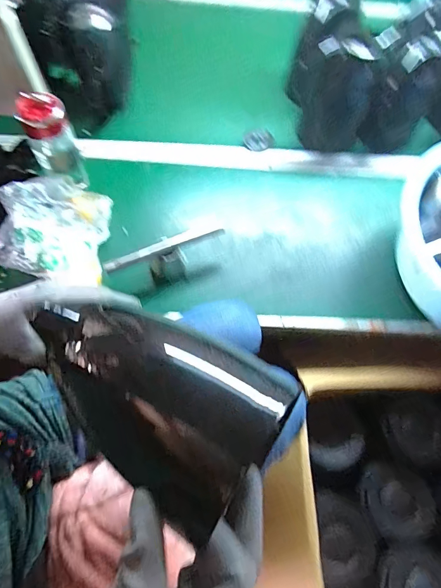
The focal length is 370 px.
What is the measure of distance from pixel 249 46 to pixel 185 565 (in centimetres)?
111.1

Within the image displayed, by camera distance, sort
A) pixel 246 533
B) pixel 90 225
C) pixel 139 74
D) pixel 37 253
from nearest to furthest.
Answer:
pixel 246 533, pixel 37 253, pixel 90 225, pixel 139 74

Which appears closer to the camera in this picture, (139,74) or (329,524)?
(329,524)

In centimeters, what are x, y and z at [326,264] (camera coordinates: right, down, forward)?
(19.8, -5.5, 68.3)

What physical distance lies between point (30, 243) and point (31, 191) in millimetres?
78

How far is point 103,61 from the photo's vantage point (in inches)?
29.33

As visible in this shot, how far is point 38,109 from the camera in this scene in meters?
0.544

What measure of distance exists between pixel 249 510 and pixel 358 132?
0.776 m

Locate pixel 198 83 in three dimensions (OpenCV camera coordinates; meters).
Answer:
(-0.059, -0.567, 0.986)

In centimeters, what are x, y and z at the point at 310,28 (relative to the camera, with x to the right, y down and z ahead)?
(18.4, -54.3, 74.8)

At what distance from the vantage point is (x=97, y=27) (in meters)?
0.649

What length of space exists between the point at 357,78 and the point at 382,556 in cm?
82.4

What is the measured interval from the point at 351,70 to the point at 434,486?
2.426 feet

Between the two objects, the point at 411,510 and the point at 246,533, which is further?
the point at 411,510

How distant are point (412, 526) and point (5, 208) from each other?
799mm

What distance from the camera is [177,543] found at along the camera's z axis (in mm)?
228

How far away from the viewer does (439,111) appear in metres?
0.728

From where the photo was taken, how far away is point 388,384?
0.618 m

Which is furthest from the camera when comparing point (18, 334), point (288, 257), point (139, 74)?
point (139, 74)

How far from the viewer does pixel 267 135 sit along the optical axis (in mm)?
795

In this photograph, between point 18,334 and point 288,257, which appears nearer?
point 18,334

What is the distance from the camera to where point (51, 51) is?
0.719 metres

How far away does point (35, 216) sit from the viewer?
535mm
